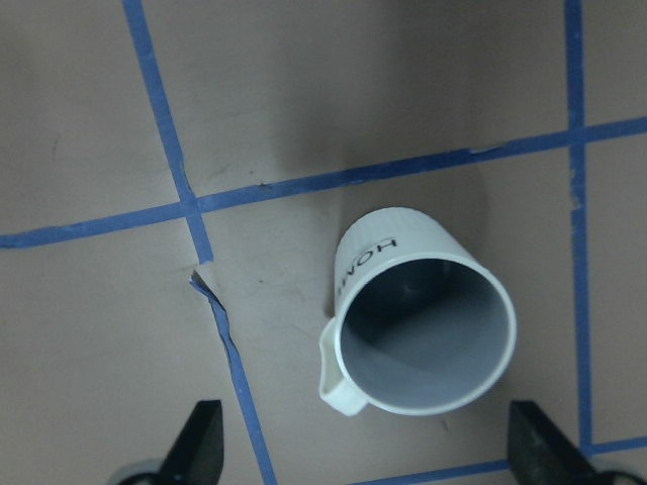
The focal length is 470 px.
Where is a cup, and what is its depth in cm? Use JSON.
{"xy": [417, 341], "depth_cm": 28.0}
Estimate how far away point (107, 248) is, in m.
0.29
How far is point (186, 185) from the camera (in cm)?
28.0
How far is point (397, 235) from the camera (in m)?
0.23
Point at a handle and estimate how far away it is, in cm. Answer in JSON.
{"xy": [338, 391], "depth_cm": 23.8}
